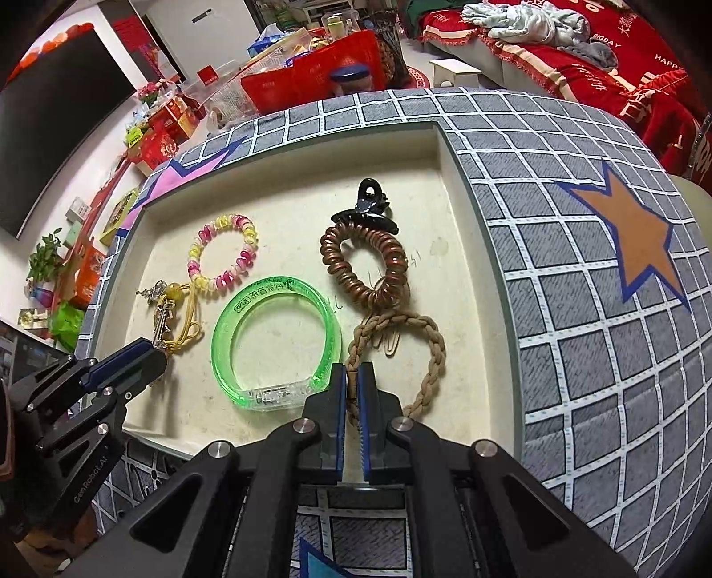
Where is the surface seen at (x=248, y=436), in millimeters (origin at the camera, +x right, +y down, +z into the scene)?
(-56, 74, 133)

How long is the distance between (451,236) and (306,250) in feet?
0.300

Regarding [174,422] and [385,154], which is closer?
[174,422]

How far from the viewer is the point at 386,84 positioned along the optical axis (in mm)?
580

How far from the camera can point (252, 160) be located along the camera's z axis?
18.9 centimetres

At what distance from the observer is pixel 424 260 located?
0.151m

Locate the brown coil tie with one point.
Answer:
(362, 262)

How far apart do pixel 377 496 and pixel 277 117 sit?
382 mm

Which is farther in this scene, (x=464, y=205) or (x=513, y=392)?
(x=464, y=205)

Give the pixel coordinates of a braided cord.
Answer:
(434, 351)

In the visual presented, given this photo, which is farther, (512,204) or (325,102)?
(325,102)

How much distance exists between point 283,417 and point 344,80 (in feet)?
2.092

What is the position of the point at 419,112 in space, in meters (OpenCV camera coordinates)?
(0.074, -0.201, 0.229)

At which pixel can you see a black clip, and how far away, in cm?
(370, 206), 15.2 cm

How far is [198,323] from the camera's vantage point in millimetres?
164

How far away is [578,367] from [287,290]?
0.568 ft

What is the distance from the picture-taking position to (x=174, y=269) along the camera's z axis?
20.5 cm

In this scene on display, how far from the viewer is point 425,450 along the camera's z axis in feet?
0.212

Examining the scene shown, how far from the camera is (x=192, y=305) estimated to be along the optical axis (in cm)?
17.2

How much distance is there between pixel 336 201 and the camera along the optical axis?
0.605 feet
